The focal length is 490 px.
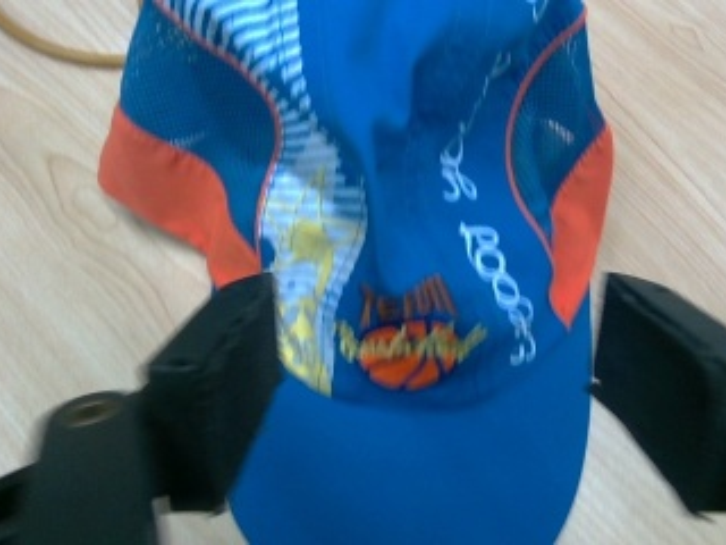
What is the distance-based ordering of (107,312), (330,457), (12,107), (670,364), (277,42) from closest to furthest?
(670,364) < (277,42) < (330,457) < (107,312) < (12,107)

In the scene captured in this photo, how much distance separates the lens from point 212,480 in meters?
0.07

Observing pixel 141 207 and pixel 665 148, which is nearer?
pixel 141 207

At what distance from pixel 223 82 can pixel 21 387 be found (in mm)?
145

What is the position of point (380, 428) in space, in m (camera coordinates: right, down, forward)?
(0.007, 0.060, 0.188)

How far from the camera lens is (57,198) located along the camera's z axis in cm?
22.1

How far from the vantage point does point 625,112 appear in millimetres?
240

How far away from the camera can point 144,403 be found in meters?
0.07

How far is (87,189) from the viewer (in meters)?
0.22

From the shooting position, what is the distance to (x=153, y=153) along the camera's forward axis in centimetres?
18.4

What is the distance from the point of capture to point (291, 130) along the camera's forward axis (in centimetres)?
14.7

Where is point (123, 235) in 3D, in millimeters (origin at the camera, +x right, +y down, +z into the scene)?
(-102, -16, 217)

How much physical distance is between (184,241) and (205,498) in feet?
0.53

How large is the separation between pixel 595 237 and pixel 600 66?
0.336 feet

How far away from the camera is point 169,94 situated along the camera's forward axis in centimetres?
16.9

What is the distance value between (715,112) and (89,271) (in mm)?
310

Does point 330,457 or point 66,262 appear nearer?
point 330,457

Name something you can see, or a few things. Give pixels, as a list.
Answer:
- blue-and-orange cap [416,228]
